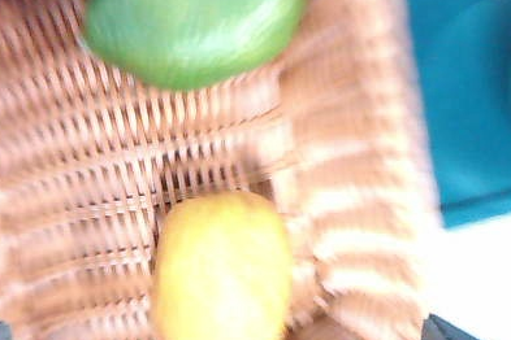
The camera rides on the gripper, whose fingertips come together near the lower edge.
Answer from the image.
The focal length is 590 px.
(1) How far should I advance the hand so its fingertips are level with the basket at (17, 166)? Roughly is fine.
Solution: 14 cm
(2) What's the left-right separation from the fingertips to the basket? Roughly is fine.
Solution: Left 9 cm
